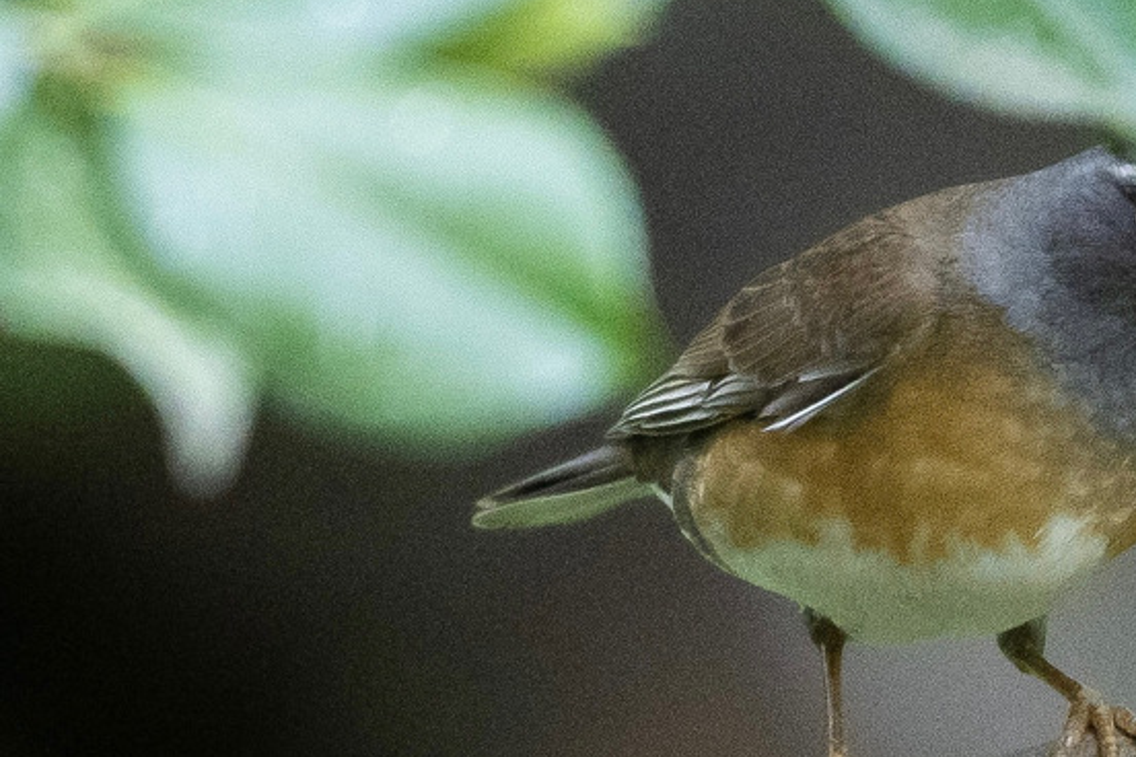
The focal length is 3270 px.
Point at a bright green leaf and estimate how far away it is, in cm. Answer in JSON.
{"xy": [398, 245], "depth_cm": 49.8}
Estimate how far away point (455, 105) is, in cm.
50.4
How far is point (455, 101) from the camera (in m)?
0.504
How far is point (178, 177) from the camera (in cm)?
49.5
